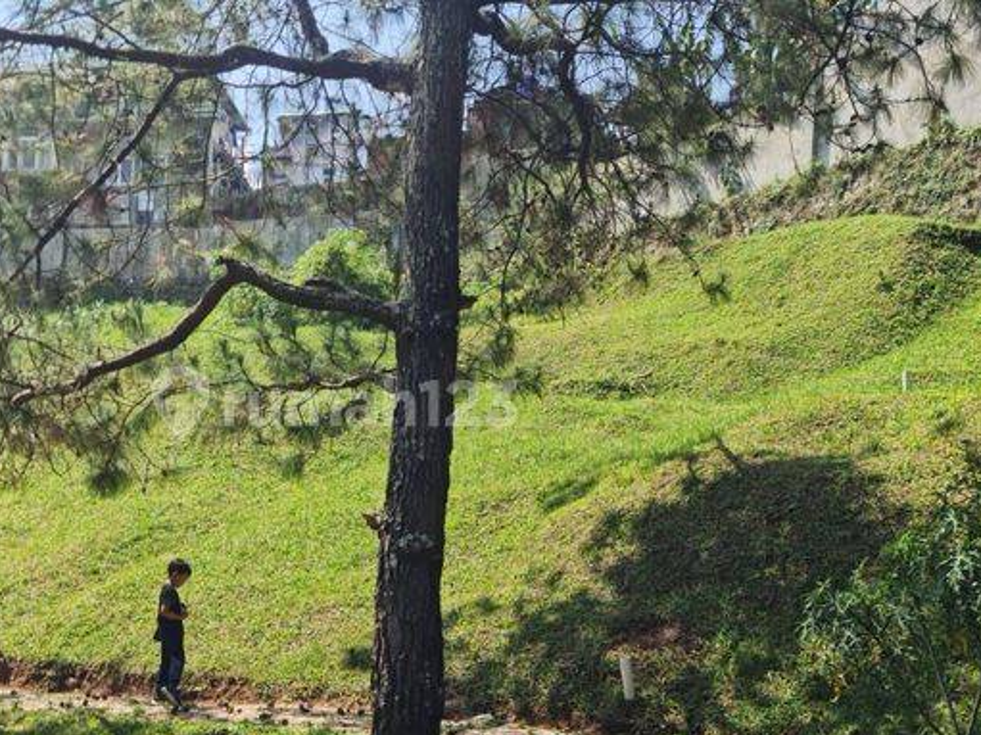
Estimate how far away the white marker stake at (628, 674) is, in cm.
715.2
